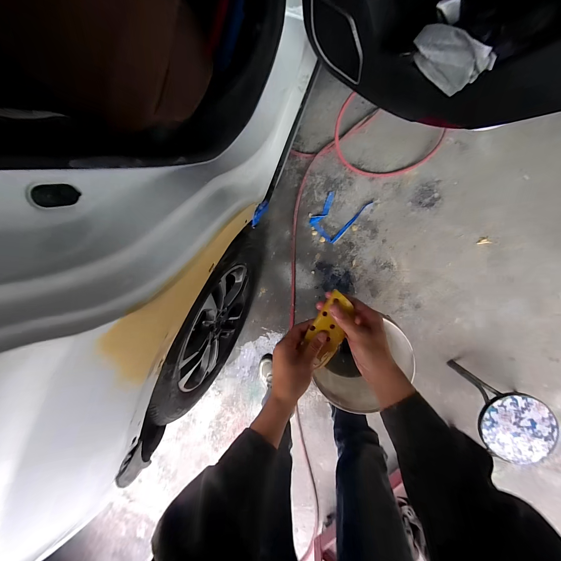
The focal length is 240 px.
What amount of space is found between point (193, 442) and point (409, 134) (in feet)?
5.335

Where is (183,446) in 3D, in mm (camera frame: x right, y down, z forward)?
(-455, 772, 1109)

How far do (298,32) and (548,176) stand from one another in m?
1.041

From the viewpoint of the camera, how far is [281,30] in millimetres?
678

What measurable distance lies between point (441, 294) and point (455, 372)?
325mm

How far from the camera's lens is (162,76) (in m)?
0.458

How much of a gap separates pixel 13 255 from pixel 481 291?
4.318 ft

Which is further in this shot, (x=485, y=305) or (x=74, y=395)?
(x=485, y=305)

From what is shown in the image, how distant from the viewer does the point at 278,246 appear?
1.064 m

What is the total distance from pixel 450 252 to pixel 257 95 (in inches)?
36.10

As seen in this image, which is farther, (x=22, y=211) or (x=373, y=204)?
(x=373, y=204)

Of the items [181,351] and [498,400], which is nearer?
[181,351]

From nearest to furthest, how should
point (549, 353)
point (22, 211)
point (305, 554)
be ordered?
1. point (22, 211)
2. point (549, 353)
3. point (305, 554)

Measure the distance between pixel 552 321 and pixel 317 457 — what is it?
42.70 inches

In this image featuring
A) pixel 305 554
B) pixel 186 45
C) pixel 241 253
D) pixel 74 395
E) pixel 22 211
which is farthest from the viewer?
pixel 305 554

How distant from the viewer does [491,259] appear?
94.1cm

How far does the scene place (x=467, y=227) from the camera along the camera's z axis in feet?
3.133

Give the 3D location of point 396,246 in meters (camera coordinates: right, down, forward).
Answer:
(0.490, -0.144, 1.001)

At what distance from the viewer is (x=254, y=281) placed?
0.991 meters

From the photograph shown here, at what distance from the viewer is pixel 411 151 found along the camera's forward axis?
0.970 metres

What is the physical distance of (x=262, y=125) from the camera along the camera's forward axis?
0.684 meters

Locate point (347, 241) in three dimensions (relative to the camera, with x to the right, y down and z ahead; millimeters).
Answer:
(290, -169, 1024)

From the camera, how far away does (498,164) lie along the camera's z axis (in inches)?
36.08
